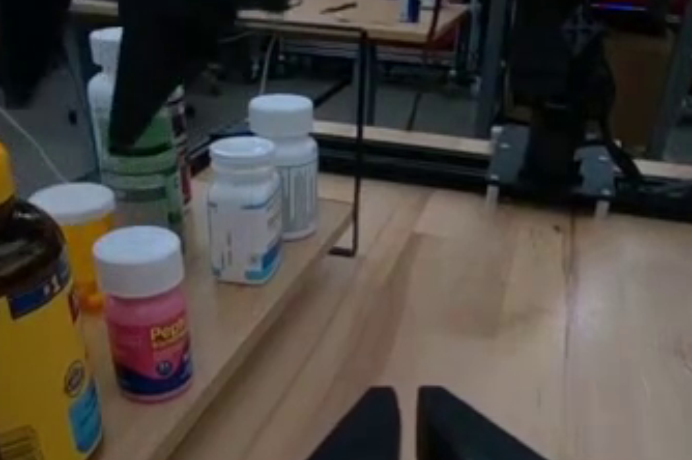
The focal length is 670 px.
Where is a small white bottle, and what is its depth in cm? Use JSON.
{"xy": [278, 112], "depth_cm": 43.9}
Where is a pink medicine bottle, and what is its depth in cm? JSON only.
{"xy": [135, 251], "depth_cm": 29.3}
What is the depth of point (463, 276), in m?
0.546
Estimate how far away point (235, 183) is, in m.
0.396
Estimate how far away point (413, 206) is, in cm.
66.6
